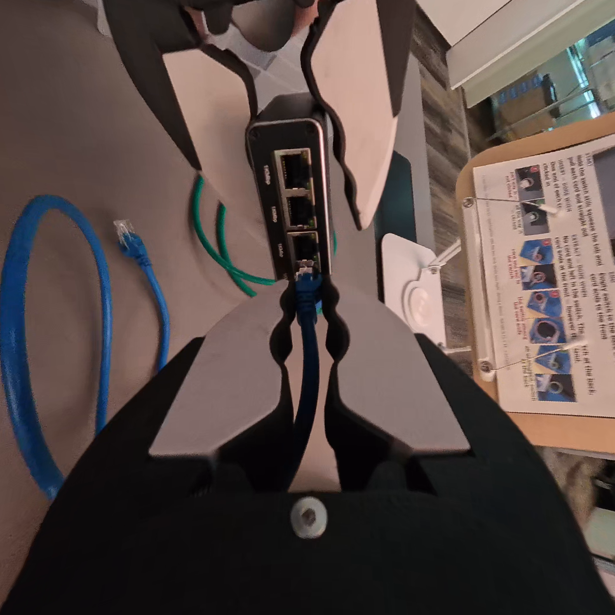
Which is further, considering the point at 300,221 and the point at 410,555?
the point at 300,221

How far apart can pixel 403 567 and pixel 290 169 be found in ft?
0.386

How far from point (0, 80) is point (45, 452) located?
27.9cm

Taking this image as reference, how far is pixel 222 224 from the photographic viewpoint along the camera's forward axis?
0.307 m

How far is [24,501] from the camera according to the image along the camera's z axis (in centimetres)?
20.2

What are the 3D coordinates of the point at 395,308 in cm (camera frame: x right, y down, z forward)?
(13.4, 0.0, 47.3)

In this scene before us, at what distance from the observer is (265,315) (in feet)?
0.343

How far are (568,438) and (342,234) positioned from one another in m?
0.330

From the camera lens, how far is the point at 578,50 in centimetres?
268.4

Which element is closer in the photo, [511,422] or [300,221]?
[511,422]

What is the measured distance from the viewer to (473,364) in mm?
346

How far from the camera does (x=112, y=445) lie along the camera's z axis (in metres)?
0.067

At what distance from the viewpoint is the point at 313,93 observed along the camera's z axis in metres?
0.116

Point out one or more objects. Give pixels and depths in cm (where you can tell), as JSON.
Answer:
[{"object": "instruction sheet", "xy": [570, 281], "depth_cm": 31.7}, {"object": "lighter blue cord", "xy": [14, 331]}, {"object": "green cord", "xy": [223, 249]}, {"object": "grey table", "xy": [61, 128], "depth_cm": 24.0}, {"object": "plug", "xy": [305, 276], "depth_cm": 13.7}, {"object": "dark blue cord", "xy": [307, 334]}]

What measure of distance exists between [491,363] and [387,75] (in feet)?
1.013

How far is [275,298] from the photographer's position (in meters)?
0.114

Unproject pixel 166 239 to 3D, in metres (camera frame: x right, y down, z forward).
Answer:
(-0.125, -0.061, 0.278)

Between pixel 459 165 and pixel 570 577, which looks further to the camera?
pixel 459 165
